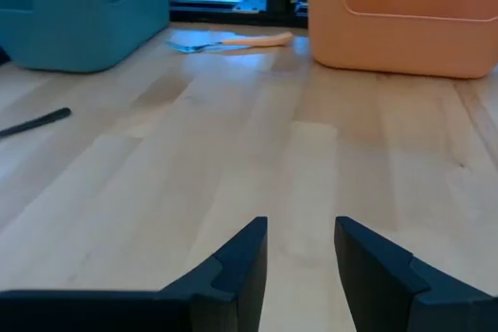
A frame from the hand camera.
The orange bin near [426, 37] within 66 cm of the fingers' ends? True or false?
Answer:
true
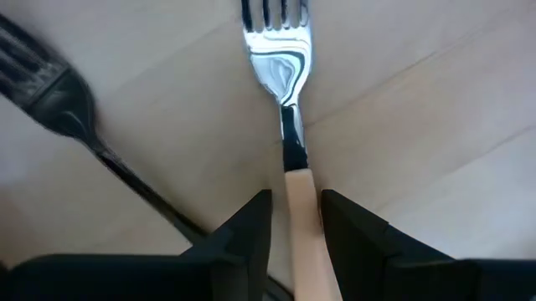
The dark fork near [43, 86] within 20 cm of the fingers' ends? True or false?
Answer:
true
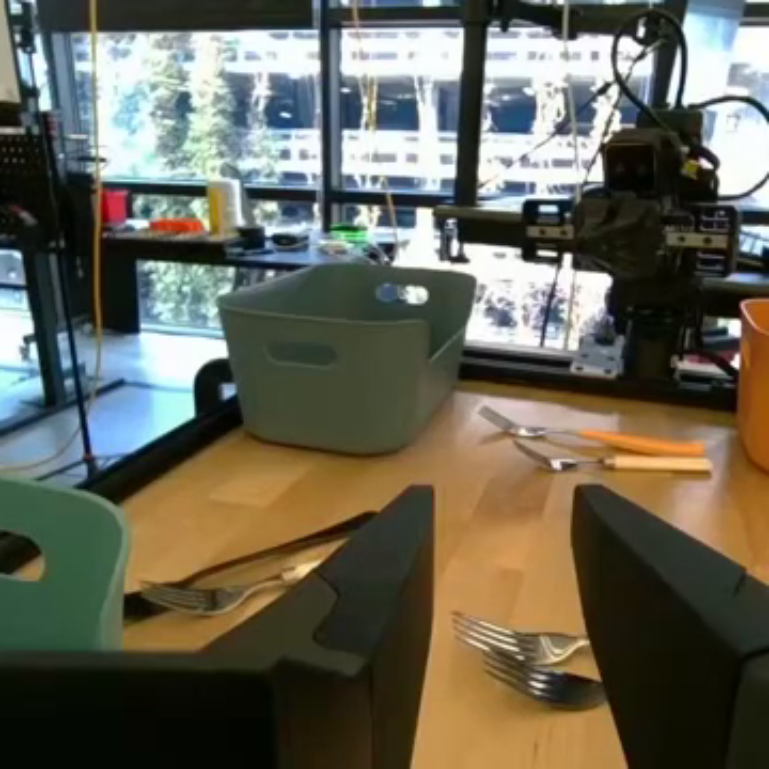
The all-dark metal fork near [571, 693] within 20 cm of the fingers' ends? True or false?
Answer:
false
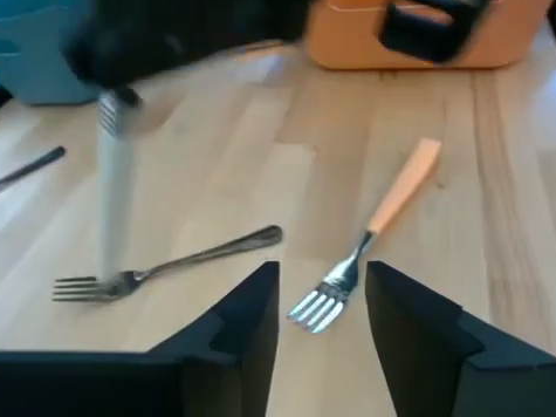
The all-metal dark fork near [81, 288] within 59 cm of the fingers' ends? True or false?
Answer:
true
